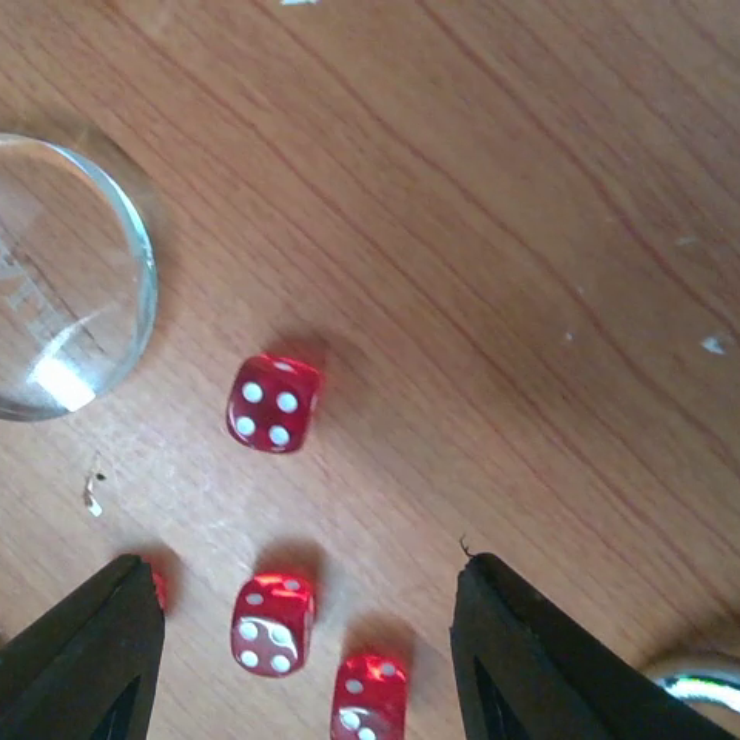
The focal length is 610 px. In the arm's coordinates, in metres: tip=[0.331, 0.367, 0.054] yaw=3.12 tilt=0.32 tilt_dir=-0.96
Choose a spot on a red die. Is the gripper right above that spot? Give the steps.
Red die: at (275, 602)
Where the gripper would land: (339, 492)
Error right in the image ≈ -0.013 m
Error up in the image ≈ -0.022 m
Image right, in the arm's axes = (cos(yaw), sin(yaw)) = (cos(3.12), sin(3.12)) = (-1.000, 0.022)
Image up, in the arm's axes = (-sin(yaw), cos(yaw)) = (-0.022, -1.000)
Move = error right × image right + error up × image up = -0.013 × (-1.000, 0.022) + (-0.022) × (-0.022, -1.000) = (0.013, 0.022) m
Target = tip + move = (0.331, 0.367) + (0.013, 0.022) = (0.344, 0.389) m
Length of the move = √(0.013² + 0.022²) = 0.026 m
Lined up (within 0.02 m)? 0.026 ≥ 0.02, so no
